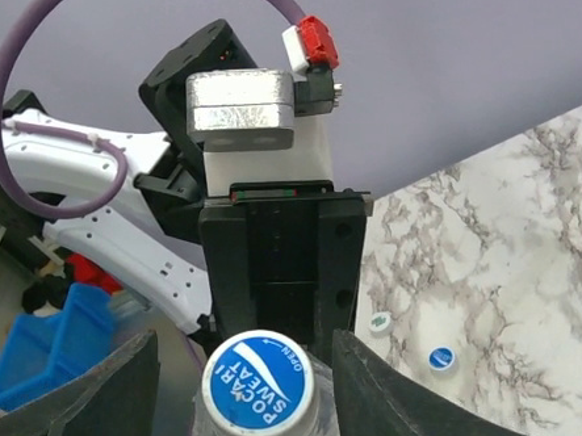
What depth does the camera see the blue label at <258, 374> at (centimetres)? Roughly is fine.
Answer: 13 centimetres
